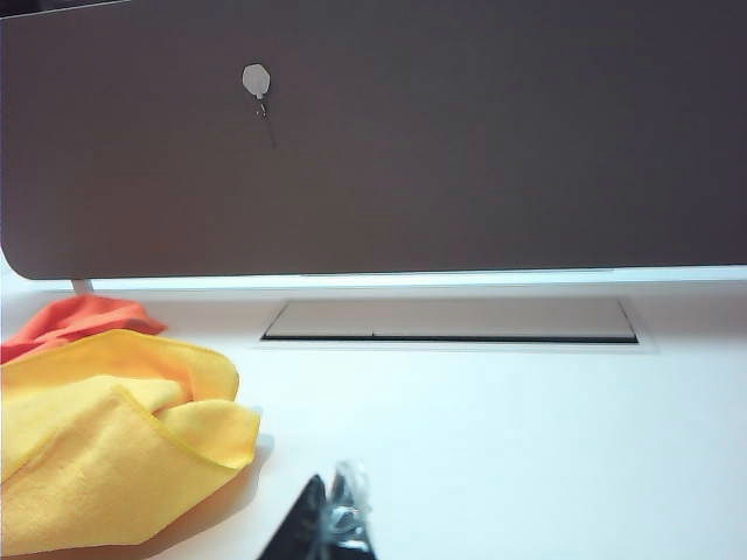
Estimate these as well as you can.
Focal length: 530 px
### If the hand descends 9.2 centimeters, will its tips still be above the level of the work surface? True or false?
True

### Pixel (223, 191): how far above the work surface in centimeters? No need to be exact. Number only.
13

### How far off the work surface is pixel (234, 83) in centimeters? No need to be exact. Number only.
25

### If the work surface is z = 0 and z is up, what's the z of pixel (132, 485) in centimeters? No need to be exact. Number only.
5

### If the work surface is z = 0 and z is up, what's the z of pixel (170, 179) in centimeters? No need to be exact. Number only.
15

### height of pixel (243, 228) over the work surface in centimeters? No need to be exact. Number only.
8

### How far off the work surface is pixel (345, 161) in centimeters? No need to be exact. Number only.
16

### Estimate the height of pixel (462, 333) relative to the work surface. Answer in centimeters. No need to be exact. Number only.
0

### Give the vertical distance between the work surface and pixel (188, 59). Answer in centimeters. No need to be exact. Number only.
28

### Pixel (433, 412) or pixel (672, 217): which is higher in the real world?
pixel (672, 217)

